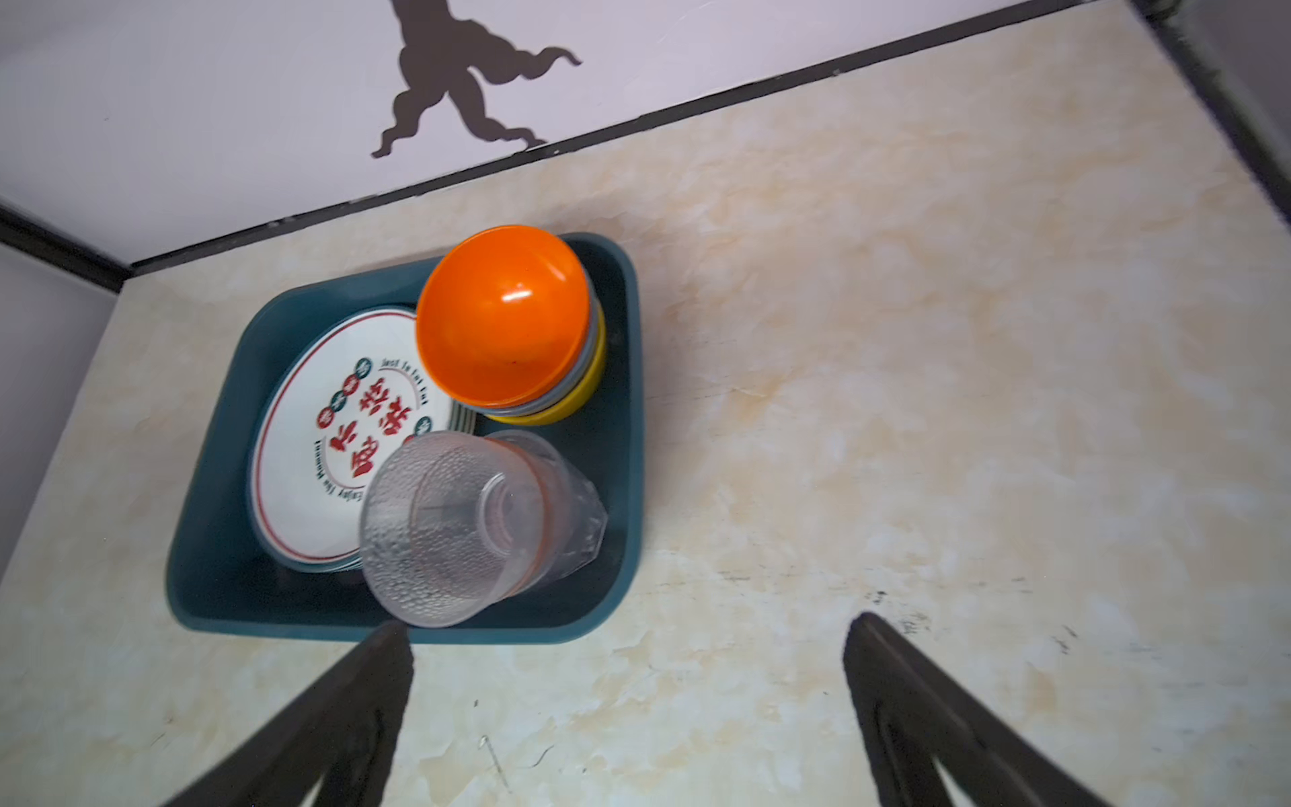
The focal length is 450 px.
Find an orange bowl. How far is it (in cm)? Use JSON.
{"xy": [504, 306], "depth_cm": 30.5}
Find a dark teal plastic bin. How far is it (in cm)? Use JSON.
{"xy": [230, 592], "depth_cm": 33.9}
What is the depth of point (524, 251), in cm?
29.3
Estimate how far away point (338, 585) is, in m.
0.36
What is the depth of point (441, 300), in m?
0.29
